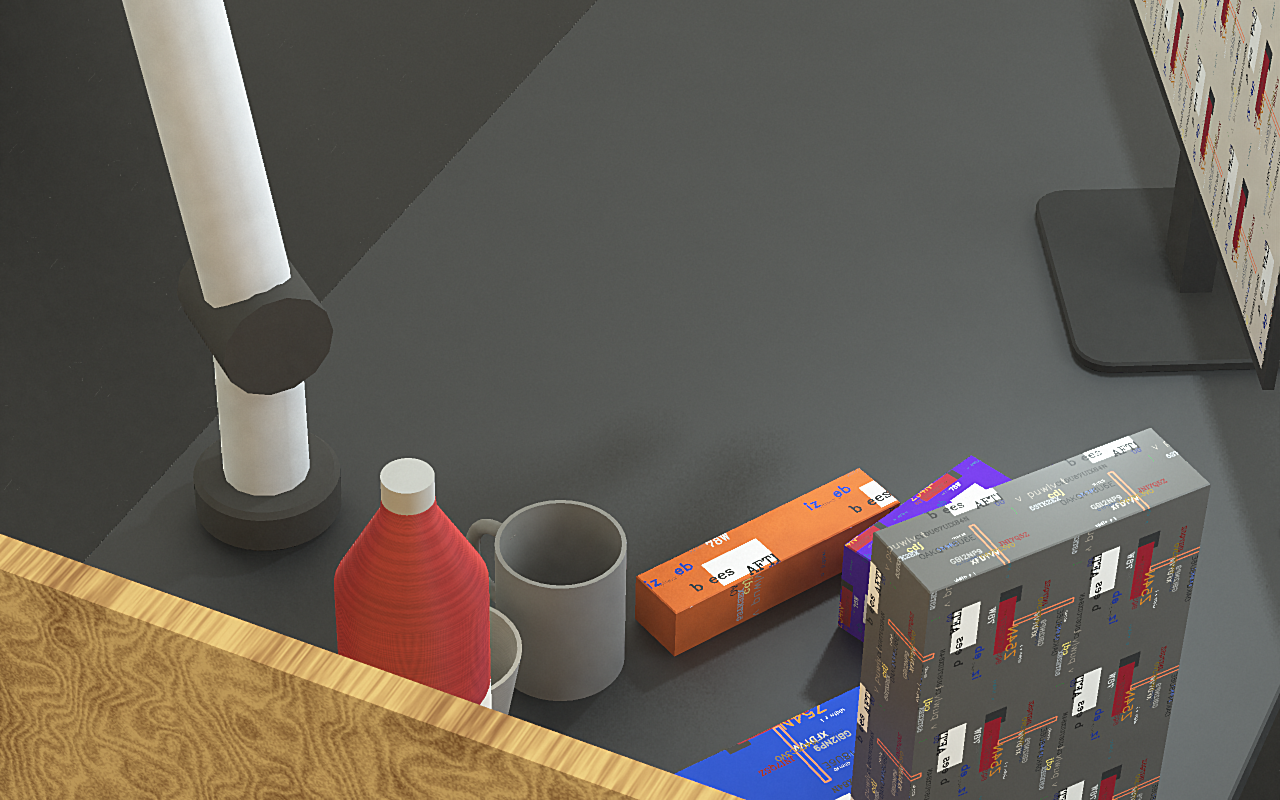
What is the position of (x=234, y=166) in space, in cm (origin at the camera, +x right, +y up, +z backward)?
(-25.2, 14.5, -196.5)

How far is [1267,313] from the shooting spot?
2086mm

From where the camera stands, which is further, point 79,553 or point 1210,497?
point 79,553

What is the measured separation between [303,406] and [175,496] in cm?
13.3

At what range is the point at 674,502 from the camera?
2.199 m

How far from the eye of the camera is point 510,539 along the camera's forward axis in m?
2.043

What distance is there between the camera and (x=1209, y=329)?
7.692ft

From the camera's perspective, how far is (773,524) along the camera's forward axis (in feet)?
6.966

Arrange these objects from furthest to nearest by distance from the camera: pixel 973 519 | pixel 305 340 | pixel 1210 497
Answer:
pixel 1210 497, pixel 305 340, pixel 973 519

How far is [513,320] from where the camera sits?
7.725ft

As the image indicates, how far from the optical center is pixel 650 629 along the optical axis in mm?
2094

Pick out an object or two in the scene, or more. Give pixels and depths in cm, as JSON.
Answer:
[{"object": "mug", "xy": [561, 617], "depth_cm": 200.0}]

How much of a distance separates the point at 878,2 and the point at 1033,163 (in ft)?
0.854

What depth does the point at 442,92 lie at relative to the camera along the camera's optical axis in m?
3.950

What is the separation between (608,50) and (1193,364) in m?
0.602

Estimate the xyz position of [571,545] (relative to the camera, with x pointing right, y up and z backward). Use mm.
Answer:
(-45, -95, -2069)

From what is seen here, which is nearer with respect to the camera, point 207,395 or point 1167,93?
point 1167,93

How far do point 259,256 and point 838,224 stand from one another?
0.593 metres
